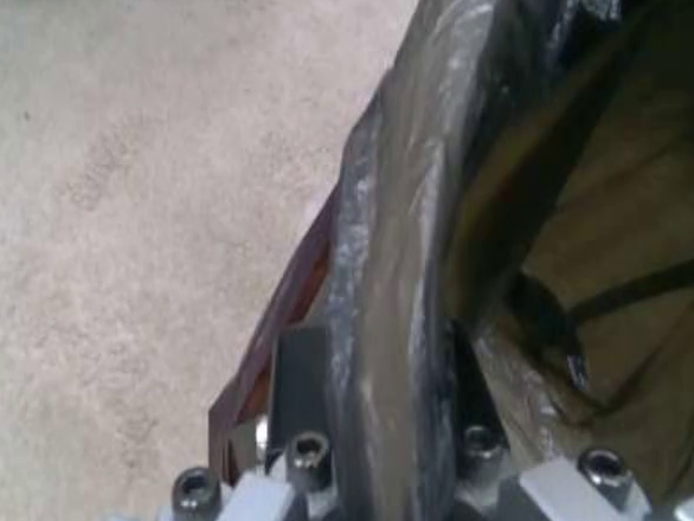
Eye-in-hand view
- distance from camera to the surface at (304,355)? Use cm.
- 12.2 cm.
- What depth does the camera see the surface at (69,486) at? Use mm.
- 365 mm.
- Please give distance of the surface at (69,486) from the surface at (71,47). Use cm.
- 34.8 cm.
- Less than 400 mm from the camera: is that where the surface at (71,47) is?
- No.
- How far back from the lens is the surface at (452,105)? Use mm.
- 109 mm.
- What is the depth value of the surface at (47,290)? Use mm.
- 429 mm.
